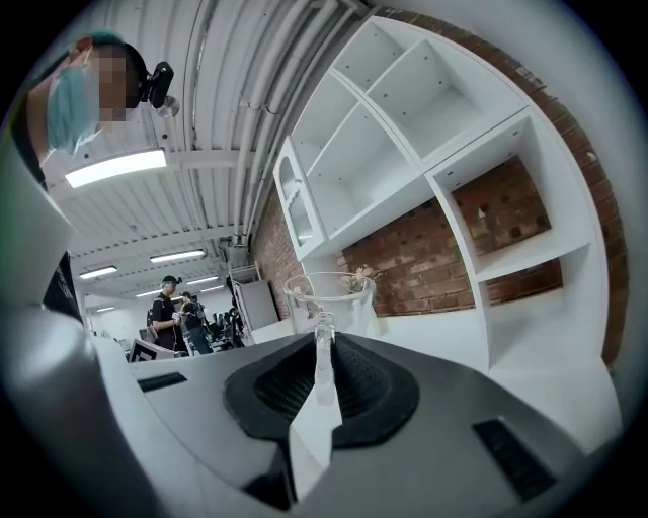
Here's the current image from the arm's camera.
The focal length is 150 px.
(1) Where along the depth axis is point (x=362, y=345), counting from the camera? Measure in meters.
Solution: Roughly 0.088 meters.
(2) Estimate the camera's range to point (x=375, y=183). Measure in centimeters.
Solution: About 64.4 centimeters.
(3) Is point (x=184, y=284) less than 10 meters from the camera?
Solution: yep
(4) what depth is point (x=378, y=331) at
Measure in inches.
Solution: About 28.0 inches.
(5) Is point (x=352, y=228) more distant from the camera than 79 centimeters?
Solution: nope
